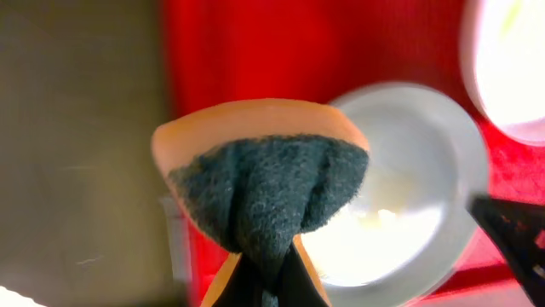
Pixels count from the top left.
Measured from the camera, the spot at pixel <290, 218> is 7.8 centimeters away.
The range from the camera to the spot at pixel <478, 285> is 26.6 centimeters.
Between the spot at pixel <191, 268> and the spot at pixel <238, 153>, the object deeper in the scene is the spot at pixel <191, 268>.
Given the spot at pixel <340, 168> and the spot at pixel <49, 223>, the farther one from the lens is the spot at pixel <49, 223>.
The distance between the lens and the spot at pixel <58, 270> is 18.4 centimeters.
